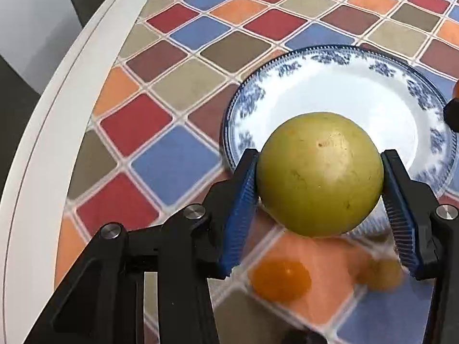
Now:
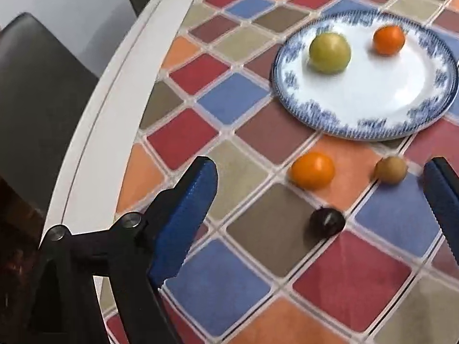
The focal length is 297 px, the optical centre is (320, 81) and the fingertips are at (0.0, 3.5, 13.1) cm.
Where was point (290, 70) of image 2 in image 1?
[245, 129]
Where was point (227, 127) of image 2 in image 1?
[168, 208]
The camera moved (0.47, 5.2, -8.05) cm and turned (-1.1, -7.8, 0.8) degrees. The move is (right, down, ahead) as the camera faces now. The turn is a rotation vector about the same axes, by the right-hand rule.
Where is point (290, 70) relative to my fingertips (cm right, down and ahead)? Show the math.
Match in image 1: (245, 129)
Lens distortion: small
Without the rotation = (245, 129) rotated by (1.1, 7.8, -0.8) degrees = (288, 123)
Shift in y = 123 - 70 = 53 px
Pixels from centre = 123 - 81 = 42 px
Depth = (focal length * move down - pixels from centre * move ahead) / shift = (297 * 5.2 - 42 * (-8.05)) / 53 = (1544.4 - (-338.1)) / 53 = 1882.5 / 53 = 35.5 cm
Right of the camera = (x - centre x) * depth / focal length = (290 - 320) * 35.5 / 297 = -3.6 cm
Down from the camera = (y - centre y) * depth / focal length = (70 - 81) * 35.5 / 297 = -1.3 cm
Offset = (right, down, depth) - fingertips = (-3.6, -1.3, 35.5) - (0.0, 3.5, 13.1) = (-3.6, -4.8, 22.4) cm
Between the fingers? no
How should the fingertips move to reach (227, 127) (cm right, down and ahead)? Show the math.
Match in image 1: (168, 208)
Lens distortion: too large to triangulate
Depth by eye: about 30.3 cm
Right of the camera: about -9.9 cm
Down from the camera: about 4.9 cm
Offset = (right, down, depth) - fingertips = (-9.9, 4.9, 30.3) - (0.0, 3.5, 13.1) = (-9.9, 1.4, 17.2) cm
Between the fingers? no
